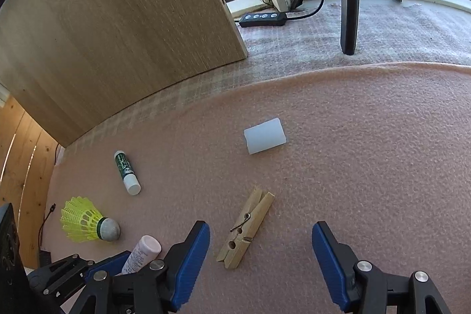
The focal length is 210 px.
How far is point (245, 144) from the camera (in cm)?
16.7
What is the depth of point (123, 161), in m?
0.201
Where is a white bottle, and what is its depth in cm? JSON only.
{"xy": [146, 249], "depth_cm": 14.3}
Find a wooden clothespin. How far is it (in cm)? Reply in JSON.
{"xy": [254, 211], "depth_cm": 13.3}
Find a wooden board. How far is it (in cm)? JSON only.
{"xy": [150, 40], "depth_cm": 18.0}
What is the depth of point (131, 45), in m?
0.181
